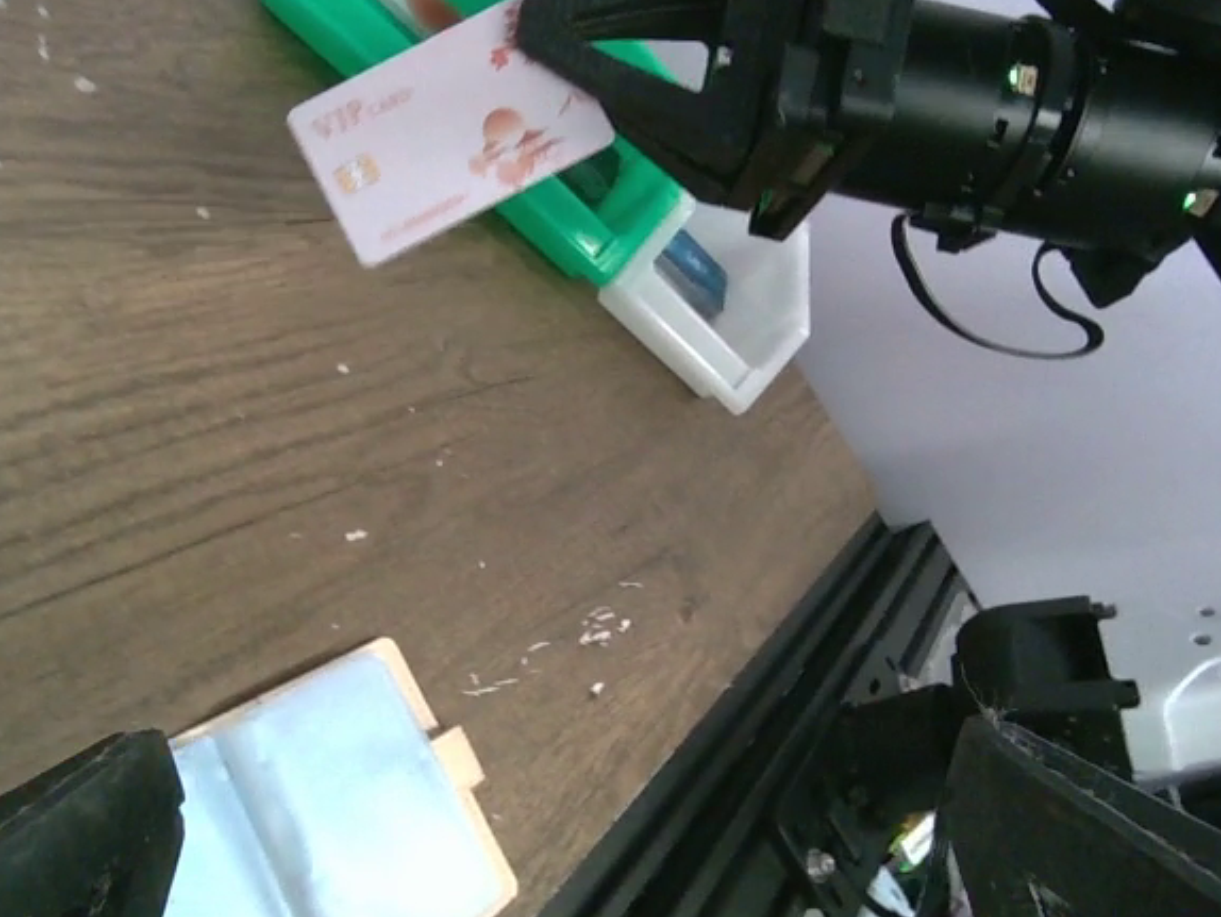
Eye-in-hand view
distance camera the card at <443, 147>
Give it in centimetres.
24.5 cm
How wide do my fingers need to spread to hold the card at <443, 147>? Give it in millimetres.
53 mm
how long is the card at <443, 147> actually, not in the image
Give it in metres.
0.077 m
